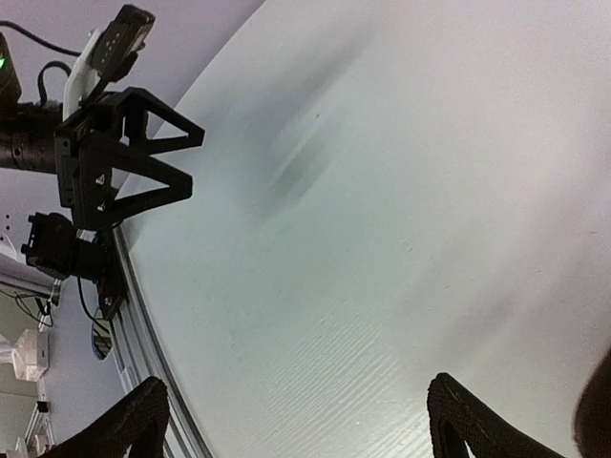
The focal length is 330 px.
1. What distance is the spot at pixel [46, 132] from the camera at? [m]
0.187 m
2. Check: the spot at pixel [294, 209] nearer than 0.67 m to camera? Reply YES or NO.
YES
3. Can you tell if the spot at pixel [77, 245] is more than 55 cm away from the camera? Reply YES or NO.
NO
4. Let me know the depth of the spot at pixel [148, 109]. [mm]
257 mm
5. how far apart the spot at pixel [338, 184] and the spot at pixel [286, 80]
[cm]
18.3 cm
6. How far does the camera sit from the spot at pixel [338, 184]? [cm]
29.2 cm
